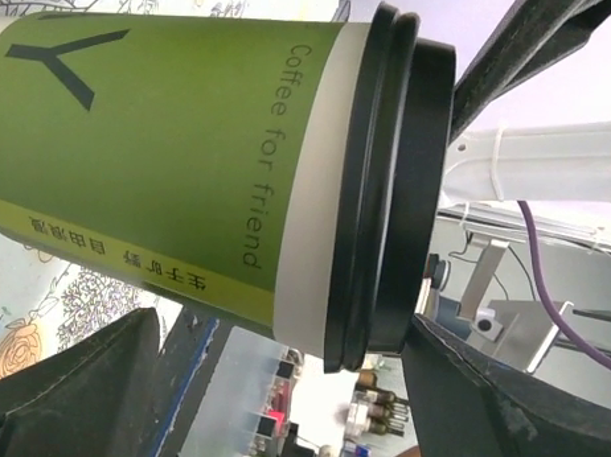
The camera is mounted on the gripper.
From the camera, how far is the cup seen at (162, 161)? about 10.4 cm
If you measured straight from the surface at (173, 215) to the cup seen at (162, 161) with a ruler, what would you get? about 1.1 cm
Which has the larger distance to the camera, the surface at (409, 0) or the surface at (246, 135)? the surface at (409, 0)
Say the depth of the surface at (24, 317). about 17.5 cm
